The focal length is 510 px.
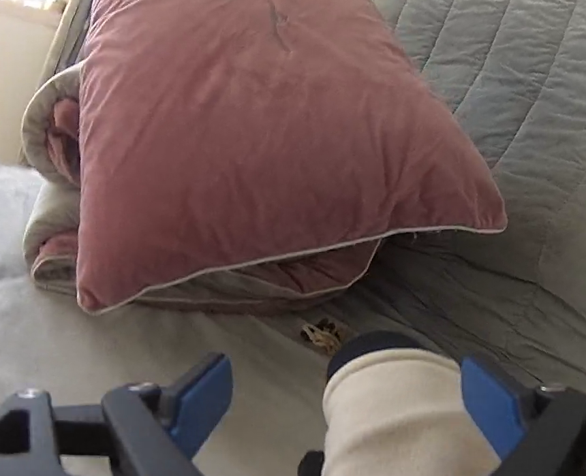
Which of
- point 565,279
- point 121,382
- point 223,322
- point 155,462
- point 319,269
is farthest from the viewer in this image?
point 319,269

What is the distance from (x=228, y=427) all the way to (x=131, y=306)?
231 mm

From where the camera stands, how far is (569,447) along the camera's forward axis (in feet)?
0.231

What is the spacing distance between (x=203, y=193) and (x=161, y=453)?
1.132ft

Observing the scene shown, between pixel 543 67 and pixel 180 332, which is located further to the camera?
pixel 543 67

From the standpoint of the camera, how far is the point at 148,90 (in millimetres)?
430

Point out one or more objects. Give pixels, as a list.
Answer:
- cream garment (393, 433)

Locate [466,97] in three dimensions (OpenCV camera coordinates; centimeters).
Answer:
(27.0, -22.3, 75.2)

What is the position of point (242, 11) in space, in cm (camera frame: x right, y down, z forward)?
(-5.3, -21.9, 46.2)

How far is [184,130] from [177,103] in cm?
2.9

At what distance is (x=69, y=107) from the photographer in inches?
21.24

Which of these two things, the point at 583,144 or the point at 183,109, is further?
the point at 583,144

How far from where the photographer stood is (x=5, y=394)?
322 millimetres

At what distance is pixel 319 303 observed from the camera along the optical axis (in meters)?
0.671

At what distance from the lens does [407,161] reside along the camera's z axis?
16.56 inches

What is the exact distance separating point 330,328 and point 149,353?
240 millimetres

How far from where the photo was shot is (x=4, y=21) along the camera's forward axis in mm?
1687

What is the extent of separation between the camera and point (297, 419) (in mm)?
419
